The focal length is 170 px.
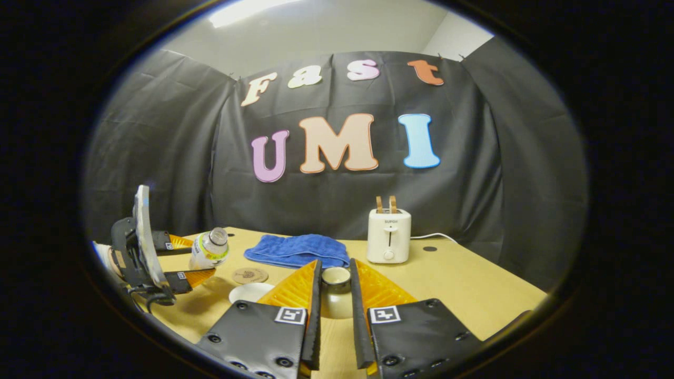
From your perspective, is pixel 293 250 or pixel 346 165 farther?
pixel 346 165

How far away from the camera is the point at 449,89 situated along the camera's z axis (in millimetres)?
610

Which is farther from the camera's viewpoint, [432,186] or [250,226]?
[250,226]

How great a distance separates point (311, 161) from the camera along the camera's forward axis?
0.829 metres

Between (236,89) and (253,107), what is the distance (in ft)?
1.505

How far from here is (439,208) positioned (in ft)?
2.064

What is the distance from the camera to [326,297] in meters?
0.101

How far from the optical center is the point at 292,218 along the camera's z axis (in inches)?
33.39

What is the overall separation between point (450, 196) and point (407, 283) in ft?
1.590

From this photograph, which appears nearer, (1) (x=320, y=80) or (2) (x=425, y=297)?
(2) (x=425, y=297)

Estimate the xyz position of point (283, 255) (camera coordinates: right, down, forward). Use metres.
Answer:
(-0.166, 0.212, 0.460)

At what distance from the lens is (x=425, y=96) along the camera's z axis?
66.6cm

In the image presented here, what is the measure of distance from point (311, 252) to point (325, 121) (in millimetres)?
727

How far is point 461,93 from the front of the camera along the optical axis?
581mm

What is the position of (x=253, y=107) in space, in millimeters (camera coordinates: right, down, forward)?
(-637, -723, 992)

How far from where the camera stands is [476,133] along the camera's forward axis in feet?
1.796

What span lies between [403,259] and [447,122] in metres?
0.714

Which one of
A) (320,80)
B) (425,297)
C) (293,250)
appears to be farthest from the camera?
(320,80)

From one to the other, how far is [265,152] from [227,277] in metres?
0.805

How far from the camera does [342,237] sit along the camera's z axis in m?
0.799

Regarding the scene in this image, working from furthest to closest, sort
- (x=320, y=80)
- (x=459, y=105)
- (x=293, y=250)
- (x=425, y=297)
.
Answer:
(x=320, y=80) > (x=459, y=105) > (x=293, y=250) > (x=425, y=297)

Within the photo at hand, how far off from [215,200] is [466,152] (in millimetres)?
1533

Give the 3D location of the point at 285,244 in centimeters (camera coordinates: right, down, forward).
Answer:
(-18.1, 19.9, 53.4)
